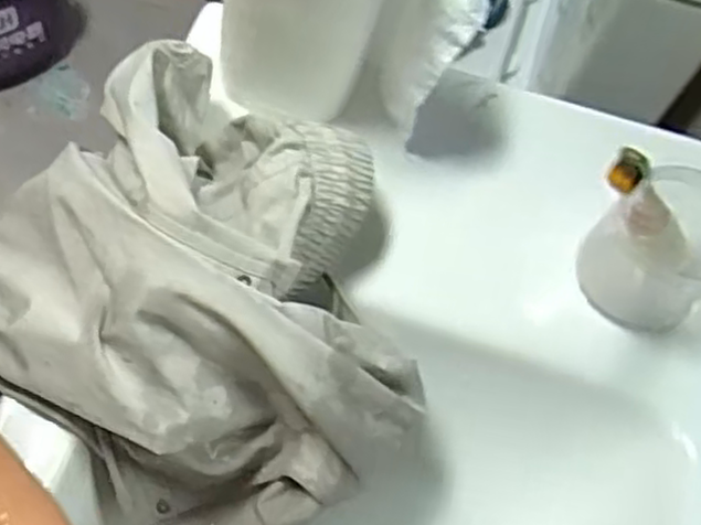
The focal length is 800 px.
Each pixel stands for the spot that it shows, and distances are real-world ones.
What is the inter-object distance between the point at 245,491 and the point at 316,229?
0.536 feet

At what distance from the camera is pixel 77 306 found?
0.423 metres

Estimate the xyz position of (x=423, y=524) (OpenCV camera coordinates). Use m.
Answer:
(0.046, 0.177, 0.549)

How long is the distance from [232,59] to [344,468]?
274 mm

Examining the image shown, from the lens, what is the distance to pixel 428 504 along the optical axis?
55.3cm

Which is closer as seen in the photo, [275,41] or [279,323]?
[279,323]

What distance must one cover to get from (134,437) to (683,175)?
0.354 m

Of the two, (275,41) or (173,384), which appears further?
(275,41)

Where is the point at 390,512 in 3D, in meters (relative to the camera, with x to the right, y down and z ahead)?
(0.025, 0.170, 0.548)

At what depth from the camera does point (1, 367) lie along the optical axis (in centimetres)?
42.5

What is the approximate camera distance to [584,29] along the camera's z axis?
1099mm

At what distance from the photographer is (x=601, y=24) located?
1071 mm

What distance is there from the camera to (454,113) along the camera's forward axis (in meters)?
0.589

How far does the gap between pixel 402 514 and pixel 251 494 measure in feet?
0.396

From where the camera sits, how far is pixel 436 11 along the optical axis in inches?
19.01

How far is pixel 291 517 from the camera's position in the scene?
46.0 cm

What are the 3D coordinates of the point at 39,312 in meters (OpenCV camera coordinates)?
(-0.173, 0.028, 0.423)

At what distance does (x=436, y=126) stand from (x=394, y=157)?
37 millimetres

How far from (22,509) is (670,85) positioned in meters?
0.996

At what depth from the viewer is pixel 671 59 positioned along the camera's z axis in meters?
1.068
